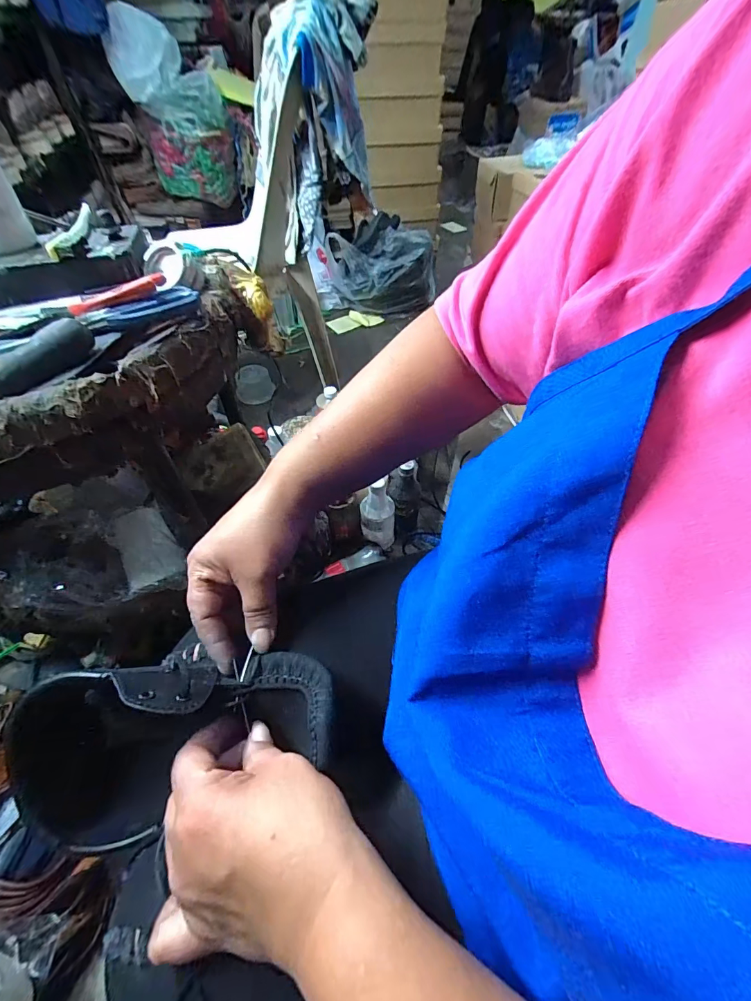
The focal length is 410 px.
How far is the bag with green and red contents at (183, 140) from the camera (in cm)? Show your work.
Edge pixels: (182, 73), (226, 208)
Actual size ≈ 45.9 cm
Apparent size = √((226 − 182)² + (208 − 73)²) = 142 px
Distance from the camera = focal length × actual size / apparent size = 410 × 45.9 / 142 = 132.5 cm
